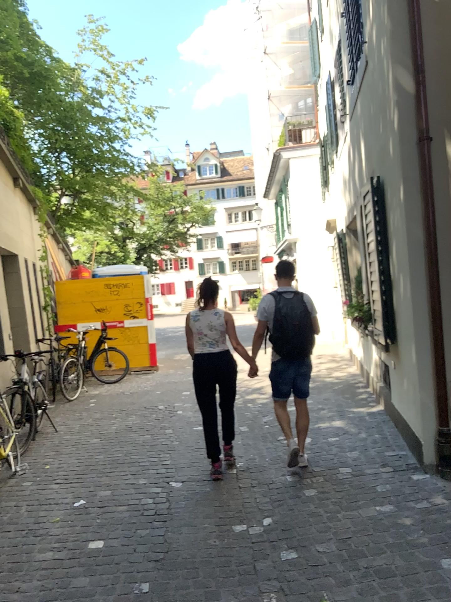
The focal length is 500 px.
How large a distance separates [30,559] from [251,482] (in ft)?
5.70

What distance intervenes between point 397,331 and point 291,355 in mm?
1000

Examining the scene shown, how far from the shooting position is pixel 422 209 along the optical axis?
3639 millimetres

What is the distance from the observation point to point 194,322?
14.4 ft

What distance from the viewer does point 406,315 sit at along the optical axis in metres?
4.00

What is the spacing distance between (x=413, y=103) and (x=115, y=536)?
142 inches

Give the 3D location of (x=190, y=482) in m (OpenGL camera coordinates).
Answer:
(-0.30, -1.49, -4.12)

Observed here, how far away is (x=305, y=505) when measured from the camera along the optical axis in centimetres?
350

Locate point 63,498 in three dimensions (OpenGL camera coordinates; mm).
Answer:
(-1259, -1538, -3896)

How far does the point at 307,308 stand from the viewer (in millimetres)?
4113

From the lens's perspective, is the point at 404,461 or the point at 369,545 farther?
the point at 404,461

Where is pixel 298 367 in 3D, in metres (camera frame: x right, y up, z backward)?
(0.60, -0.56, -4.19)

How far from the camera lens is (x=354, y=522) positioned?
3.17m

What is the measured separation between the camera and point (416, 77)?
3646 mm

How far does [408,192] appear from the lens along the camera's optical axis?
3736 millimetres

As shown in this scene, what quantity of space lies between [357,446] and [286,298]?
61.8 inches

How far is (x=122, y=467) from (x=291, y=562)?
217cm

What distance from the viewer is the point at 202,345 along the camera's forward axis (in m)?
4.32

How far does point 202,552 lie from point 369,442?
7.32 ft
